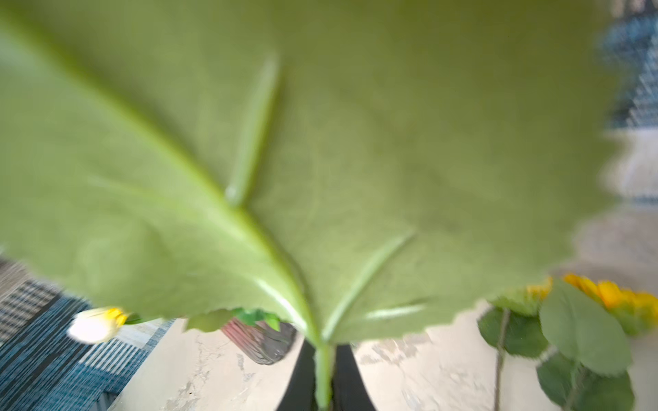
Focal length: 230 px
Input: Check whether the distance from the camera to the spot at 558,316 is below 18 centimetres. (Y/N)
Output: N.
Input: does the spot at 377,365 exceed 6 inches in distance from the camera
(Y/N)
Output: Y.
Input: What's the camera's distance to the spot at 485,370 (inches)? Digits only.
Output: 11.8
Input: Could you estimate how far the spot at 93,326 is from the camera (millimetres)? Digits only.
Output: 256
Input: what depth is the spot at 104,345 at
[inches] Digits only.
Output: 24.4
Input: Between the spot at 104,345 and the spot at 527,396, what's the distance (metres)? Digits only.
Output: 0.914
